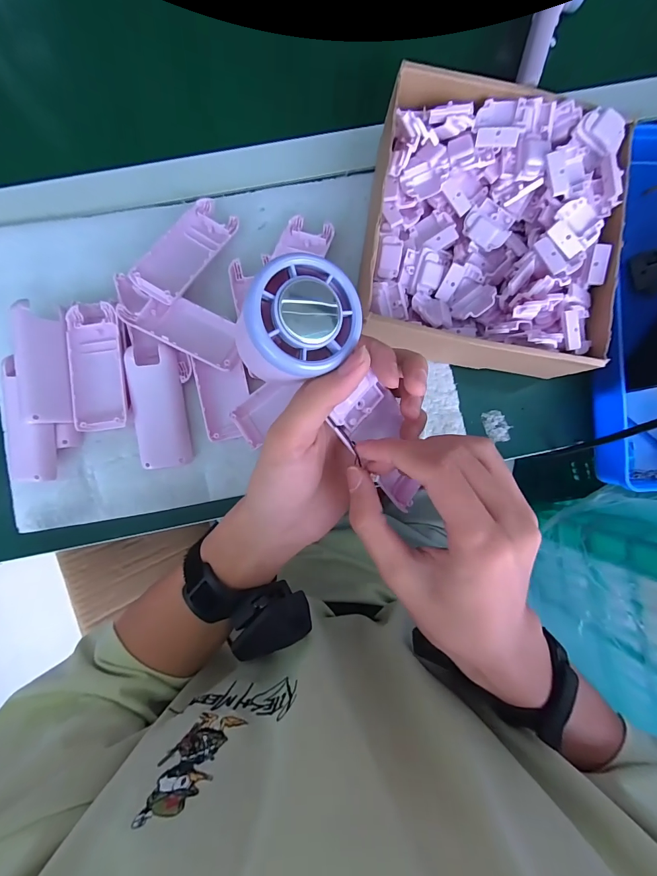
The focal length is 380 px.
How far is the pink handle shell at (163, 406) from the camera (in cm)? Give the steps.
Opposite edges: (159, 343), (179, 466)
Physical span ≈ 10.6 cm
Span in pixels = √((179 − 159)² + (466 − 343)²) = 125 px
Depth = focal length × physical span ÷ span in pixels = 380 × 10.6 ÷ 125 = 32.2 cm
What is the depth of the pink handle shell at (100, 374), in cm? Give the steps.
Opposite edges: (91, 303), (102, 431)
Physical span ≈ 10.9 cm
Span in pixels = √((102 − 91)² + (431 − 303)²) = 128 px
Depth = focal length × physical span ÷ span in pixels = 380 × 10.9 ÷ 128 = 32.4 cm
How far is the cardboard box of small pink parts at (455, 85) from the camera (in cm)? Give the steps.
Opposite edges: (515, 82), (474, 369)
Physical span ≈ 24.6 cm
Span in pixels = √((515 − 474)² + (369 − 82)²) = 290 px
Depth = focal length × physical span ÷ span in pixels = 380 × 24.6 ÷ 290 = 32.2 cm
